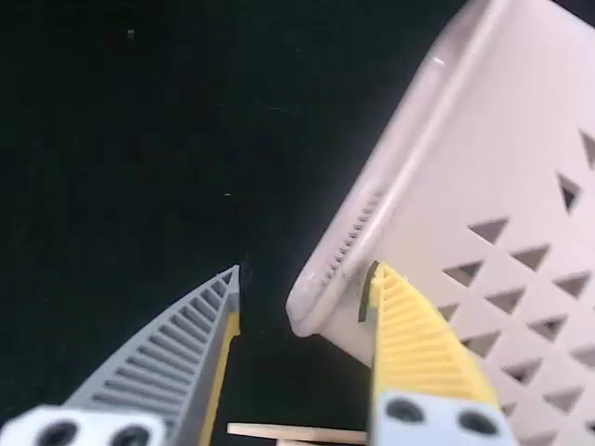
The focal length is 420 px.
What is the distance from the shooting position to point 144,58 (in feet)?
0.566

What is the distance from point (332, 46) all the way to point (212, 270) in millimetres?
107

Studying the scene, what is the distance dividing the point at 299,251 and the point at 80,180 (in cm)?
9.4

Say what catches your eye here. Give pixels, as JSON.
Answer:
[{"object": "basket", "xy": [353, 242]}]

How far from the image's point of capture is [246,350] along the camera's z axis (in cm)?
18.0

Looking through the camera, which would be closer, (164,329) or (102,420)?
(102,420)

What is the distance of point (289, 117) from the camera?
7.00 inches

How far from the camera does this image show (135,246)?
0.572 ft

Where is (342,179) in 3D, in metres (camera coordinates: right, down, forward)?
(0.024, -0.016, 0.181)

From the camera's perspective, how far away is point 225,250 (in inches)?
7.00

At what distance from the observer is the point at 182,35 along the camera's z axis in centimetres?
17.3

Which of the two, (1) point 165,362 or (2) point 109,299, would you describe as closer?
(1) point 165,362

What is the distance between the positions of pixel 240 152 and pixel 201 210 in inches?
1.15

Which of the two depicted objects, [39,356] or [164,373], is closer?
[164,373]

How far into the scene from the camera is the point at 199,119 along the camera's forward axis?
0.575 feet

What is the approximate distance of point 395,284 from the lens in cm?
12.4

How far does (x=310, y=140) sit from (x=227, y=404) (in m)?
0.117

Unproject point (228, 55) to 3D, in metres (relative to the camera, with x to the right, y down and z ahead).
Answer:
(-0.024, -0.067, 0.175)
